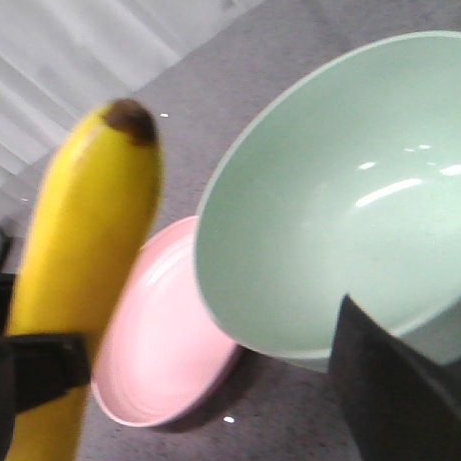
### quick check: the bowl @ (346,192) left or right of the tool tip
Answer in a sentence.
I'm going with right.

### Should the hand be moved left or right to match up with the banana @ (96,207)? Tell me briefly.
My answer: left.

### How deep is the banana @ (96,207) relative to the fingertips, in the gripper's pointing direction? [cm] Tell me briefly.
Still 4.9 centimetres.

### How far does the hand need to go straight ahead to be even with the bowl @ (346,192)? [cm] Answer in a sentence.
The bowl @ (346,192) is 23.8 centimetres ahead.

### How should the TCP move vertically in its camera image, up or down, to point straight at the banana @ (96,207)? Answer in a sentence.
It's up.

